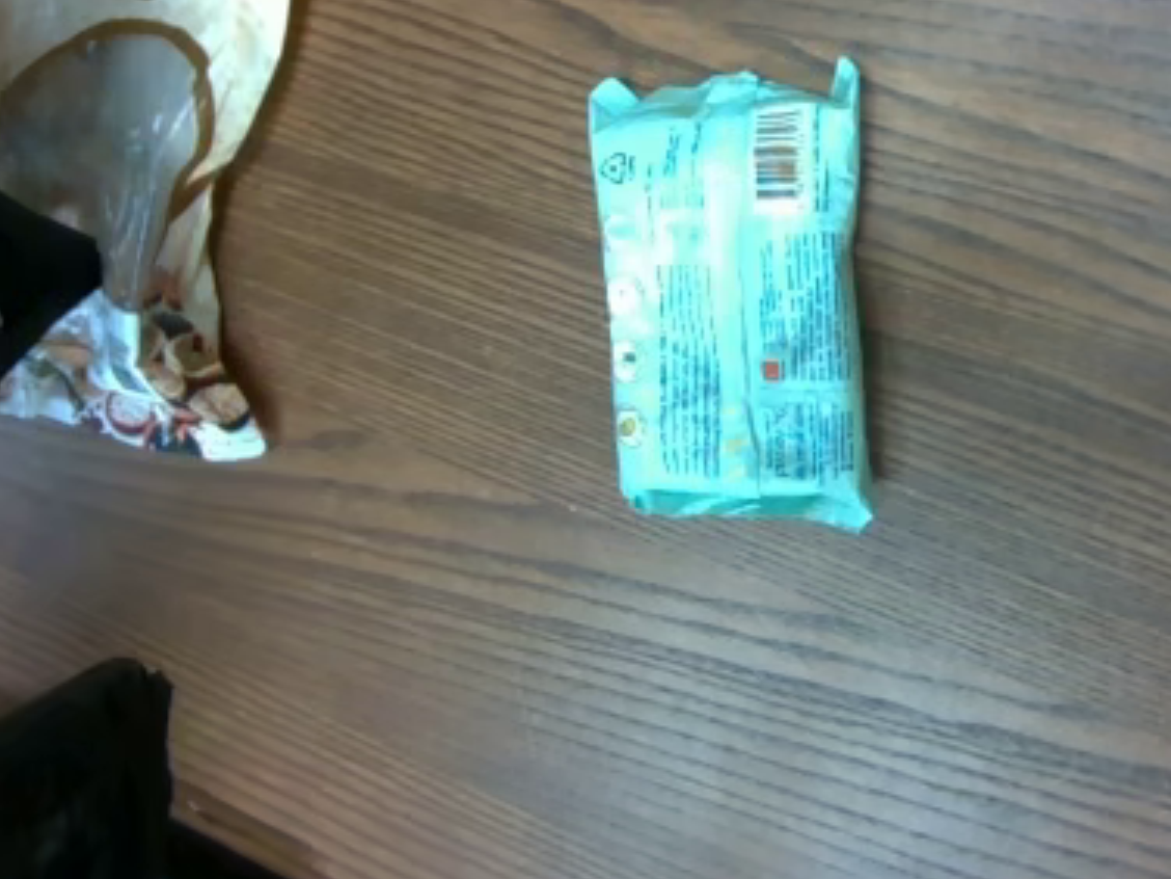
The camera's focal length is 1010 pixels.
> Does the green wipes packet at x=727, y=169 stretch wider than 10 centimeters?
no
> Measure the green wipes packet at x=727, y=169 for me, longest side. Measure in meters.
0.12 meters, roughly.
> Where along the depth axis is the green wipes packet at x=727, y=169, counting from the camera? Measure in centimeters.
27 centimeters, roughly.
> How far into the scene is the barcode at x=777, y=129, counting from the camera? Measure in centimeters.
27 centimeters from the camera.
